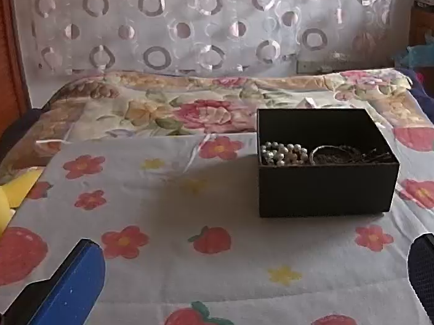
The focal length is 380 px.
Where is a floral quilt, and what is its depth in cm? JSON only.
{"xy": [227, 97], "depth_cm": 134.8}
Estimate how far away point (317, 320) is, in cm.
24.1
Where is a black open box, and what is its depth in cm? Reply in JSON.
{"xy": [327, 186], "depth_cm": 32.8}
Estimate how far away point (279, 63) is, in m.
2.23
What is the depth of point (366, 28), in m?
2.17
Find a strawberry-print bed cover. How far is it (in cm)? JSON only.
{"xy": [246, 287], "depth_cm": 26.9}
